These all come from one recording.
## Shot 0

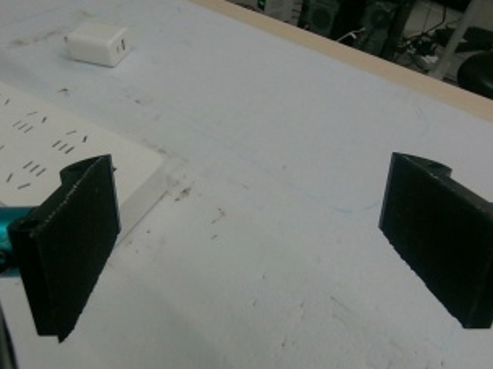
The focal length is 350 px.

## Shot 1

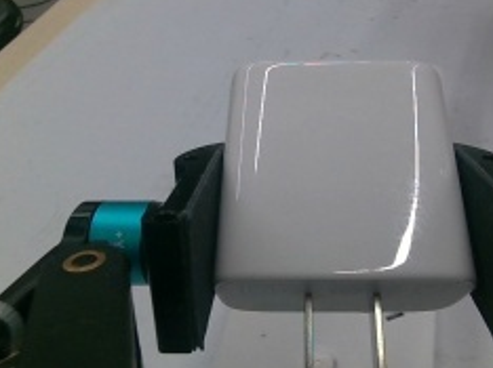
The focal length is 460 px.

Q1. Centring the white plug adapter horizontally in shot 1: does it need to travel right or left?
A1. Left.

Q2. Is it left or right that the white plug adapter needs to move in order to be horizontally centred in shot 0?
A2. Right.

